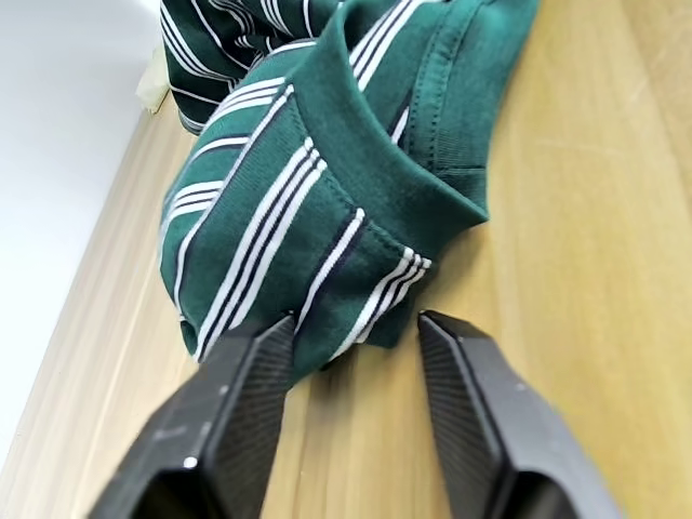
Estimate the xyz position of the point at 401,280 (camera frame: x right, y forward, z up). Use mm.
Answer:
(15, 100, 0)

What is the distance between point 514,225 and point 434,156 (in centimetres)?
3.2

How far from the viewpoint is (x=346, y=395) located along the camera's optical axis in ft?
0.400

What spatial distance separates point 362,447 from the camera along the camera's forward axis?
0.110 m

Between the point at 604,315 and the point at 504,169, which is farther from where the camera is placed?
the point at 504,169

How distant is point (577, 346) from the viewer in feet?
0.263

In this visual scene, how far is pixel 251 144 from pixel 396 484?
0.113 m

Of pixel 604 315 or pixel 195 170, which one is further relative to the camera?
pixel 195 170

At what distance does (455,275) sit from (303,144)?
0.207 feet

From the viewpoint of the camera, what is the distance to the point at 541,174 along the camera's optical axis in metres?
0.098

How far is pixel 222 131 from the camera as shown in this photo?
118 millimetres

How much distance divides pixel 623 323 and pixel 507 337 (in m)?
0.026

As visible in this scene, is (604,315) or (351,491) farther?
(351,491)

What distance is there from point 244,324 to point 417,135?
0.074 m

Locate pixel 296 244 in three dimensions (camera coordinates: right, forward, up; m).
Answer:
(-0.017, 0.100, 0.011)

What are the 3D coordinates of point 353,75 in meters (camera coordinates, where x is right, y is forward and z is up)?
(0.000, 0.091, 0.057)

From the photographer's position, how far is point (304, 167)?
0.316 feet

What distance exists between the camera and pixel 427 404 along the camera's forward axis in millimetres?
100

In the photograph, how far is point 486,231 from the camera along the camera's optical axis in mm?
105

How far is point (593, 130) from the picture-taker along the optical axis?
9.2 cm

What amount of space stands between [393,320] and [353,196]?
0.042 m
